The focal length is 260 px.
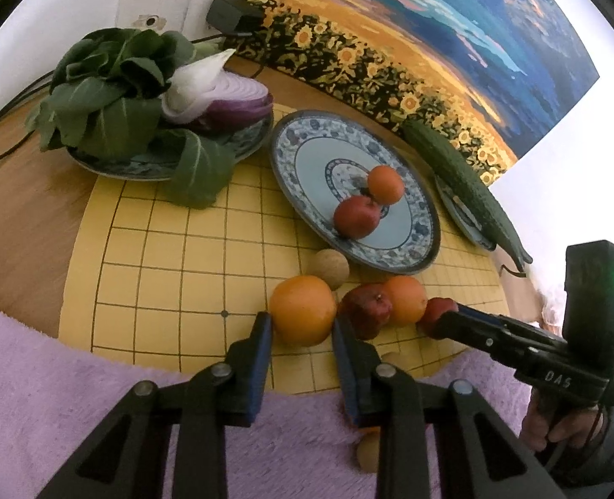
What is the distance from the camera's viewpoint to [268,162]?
19.2cm

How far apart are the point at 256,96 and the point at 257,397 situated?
16.2 cm

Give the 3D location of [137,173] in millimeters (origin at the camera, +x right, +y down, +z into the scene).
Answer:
(-98, -45, 123)

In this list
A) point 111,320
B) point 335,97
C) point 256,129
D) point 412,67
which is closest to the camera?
point 111,320

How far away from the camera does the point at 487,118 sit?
282 mm

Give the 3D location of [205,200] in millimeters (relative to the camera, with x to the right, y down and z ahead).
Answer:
(-60, -29, 144)

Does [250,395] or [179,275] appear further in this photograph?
[179,275]

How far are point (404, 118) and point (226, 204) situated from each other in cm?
30.4

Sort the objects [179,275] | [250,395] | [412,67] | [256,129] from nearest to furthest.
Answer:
1. [250,395]
2. [179,275]
3. [256,129]
4. [412,67]

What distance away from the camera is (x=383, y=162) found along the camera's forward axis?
25.8 cm

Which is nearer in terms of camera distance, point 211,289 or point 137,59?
point 137,59

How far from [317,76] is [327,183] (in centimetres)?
20.9

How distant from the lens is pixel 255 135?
0.583 feet

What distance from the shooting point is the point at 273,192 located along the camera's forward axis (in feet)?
0.592

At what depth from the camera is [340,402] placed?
121 millimetres

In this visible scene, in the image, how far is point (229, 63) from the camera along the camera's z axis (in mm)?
261

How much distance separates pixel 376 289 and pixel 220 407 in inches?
3.94

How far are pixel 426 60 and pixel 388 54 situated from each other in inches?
2.05

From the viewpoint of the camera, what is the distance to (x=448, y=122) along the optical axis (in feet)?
1.020

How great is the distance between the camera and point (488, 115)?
0.278 meters

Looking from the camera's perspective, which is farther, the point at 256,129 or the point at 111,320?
the point at 256,129

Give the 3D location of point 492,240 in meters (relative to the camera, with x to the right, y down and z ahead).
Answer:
(0.270, -0.014, 0.307)

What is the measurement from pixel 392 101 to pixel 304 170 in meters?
0.224
